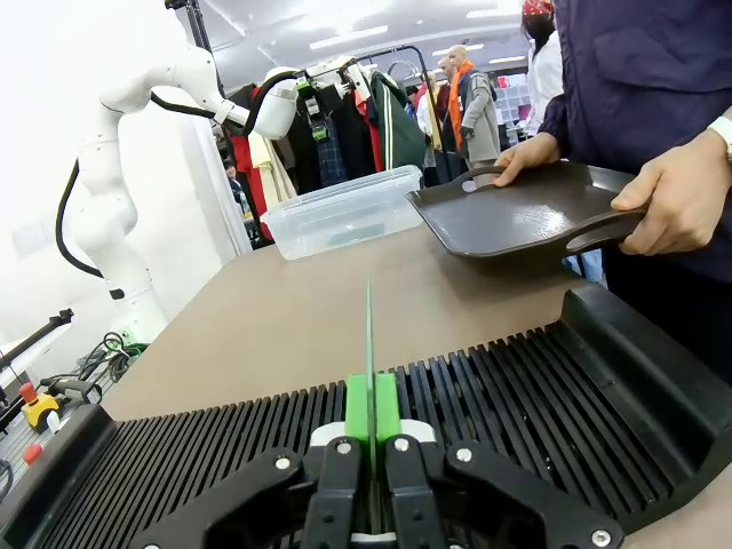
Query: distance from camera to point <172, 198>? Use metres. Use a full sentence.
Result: Point <172, 198> is at a depth of 1.871 m.
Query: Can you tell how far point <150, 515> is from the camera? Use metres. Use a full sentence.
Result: Measured from the camera, point <150, 515> is 0.209 m away.
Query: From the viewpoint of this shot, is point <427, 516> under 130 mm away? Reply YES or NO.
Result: YES
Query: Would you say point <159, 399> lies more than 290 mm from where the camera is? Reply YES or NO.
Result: YES
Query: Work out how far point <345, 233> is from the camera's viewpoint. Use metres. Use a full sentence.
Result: Relative to the camera, point <345, 233> sits at a depth of 0.784 m.
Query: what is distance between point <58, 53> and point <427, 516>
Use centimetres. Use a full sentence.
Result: The vector from point <58, 53> to point <427, 516> has a length of 262.9 cm.
